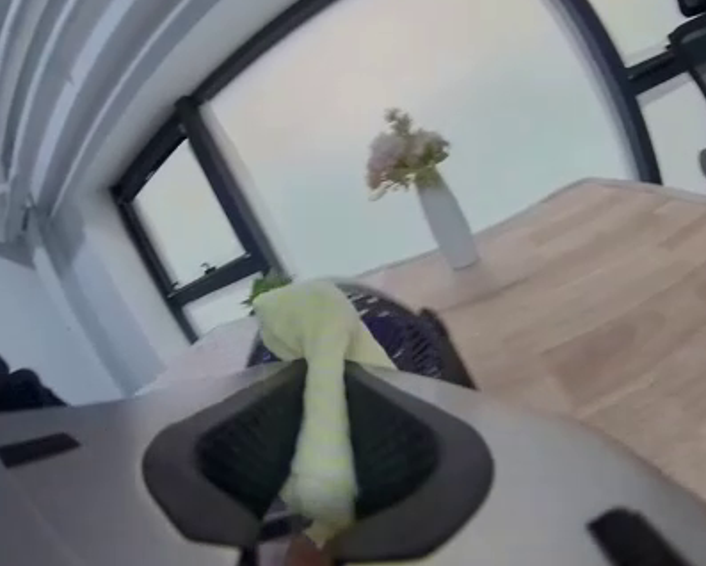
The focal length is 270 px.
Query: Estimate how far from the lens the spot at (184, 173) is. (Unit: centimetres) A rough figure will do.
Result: 121cm
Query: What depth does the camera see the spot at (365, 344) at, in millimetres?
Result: 120mm
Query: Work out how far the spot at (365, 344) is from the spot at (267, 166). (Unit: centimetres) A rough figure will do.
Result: 123cm
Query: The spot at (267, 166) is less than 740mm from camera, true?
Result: nope
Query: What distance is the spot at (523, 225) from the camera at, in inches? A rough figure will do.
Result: 21in
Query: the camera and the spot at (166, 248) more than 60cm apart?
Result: yep
